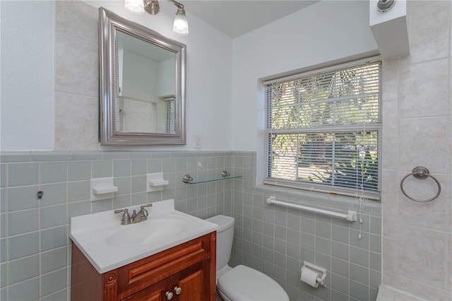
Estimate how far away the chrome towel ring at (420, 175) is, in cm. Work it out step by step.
Endpoints: (408, 173), (433, 200)
Actual span: about 20.9 cm
Apparent span = sqrt((433 - 408)^2 + (200 - 173)^2) = 37 px
Focal length: about 210 px
Depth = focal length * actual span / apparent span = 210 * 20.9 / 37 = 118.6 cm
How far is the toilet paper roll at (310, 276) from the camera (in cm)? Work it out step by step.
Endpoints: (300, 275), (318, 284)
Actual span: about 14.6 cm
Apparent span = sqrt((318 - 300)^2 + (284 - 275)^2) = 20 px
Depth = focal length * actual span / apparent span = 210 * 14.6 / 20 = 153.3 cm
